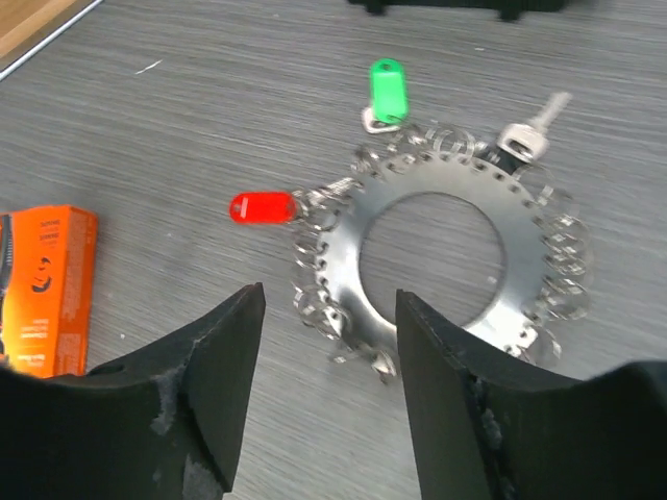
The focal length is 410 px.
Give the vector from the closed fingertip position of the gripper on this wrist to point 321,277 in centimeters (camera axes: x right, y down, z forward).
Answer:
(-0.6, 0.0, 10.8)

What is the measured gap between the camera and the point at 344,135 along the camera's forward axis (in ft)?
0.899

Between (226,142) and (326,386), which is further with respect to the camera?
(226,142)

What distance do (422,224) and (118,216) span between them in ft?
0.731

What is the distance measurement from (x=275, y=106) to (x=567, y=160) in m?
0.193

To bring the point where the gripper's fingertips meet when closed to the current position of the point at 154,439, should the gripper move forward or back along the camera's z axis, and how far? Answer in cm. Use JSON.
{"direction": "back", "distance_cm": 8.6}

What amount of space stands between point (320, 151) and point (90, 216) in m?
0.179

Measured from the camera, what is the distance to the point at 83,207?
31.3 cm

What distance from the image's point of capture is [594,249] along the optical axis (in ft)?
0.736

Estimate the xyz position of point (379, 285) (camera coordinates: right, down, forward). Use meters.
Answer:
(0.027, 0.022, 0.248)

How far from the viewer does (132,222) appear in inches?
11.81

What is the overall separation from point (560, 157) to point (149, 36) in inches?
12.78

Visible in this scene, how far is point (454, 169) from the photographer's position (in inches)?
9.81

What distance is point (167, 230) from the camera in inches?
11.47

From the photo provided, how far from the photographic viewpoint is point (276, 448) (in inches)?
9.57

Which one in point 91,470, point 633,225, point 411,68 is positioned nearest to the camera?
point 91,470

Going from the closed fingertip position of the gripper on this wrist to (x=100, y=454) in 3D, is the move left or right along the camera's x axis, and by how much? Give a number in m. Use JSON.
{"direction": "left", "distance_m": 0.029}

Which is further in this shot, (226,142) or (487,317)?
(226,142)

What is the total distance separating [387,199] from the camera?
0.256 meters

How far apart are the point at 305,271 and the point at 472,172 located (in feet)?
0.392

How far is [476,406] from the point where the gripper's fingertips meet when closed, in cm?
8.7

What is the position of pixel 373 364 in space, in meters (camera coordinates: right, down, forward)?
(0.023, 0.067, 0.240)

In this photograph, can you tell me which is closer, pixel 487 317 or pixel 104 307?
pixel 487 317

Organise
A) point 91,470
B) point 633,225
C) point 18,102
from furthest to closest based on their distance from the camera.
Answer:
point 18,102 > point 633,225 > point 91,470

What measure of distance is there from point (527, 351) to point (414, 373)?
136 mm

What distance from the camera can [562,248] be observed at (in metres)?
0.228

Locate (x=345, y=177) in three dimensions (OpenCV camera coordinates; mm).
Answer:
(7, -47, 267)
